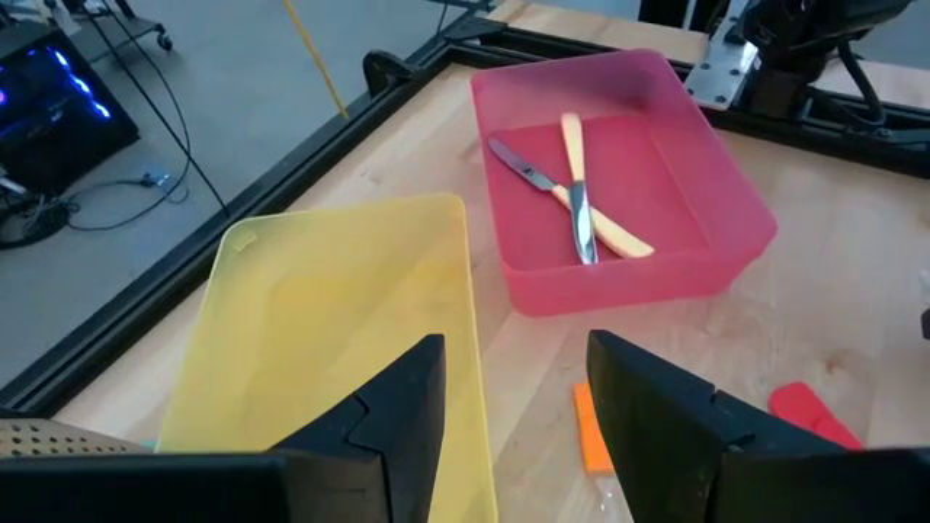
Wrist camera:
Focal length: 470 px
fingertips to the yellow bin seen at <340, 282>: 31.6 centimeters
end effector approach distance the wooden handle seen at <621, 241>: 27.0 centimeters
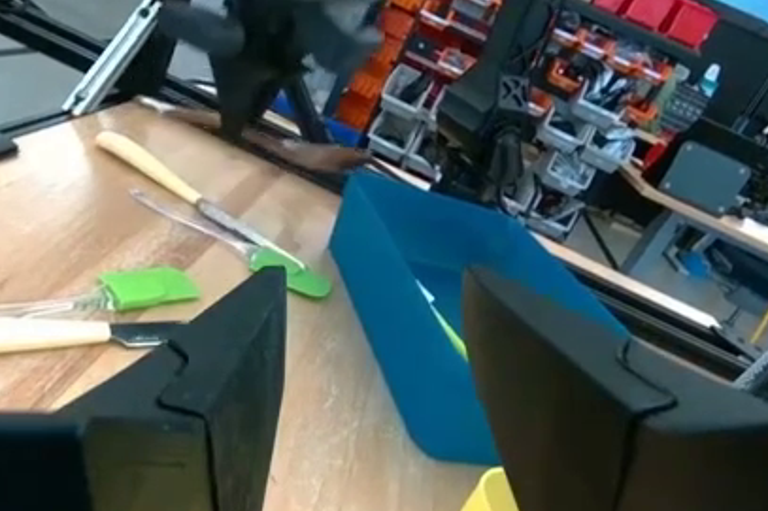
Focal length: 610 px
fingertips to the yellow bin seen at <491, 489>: 19.0 centimeters
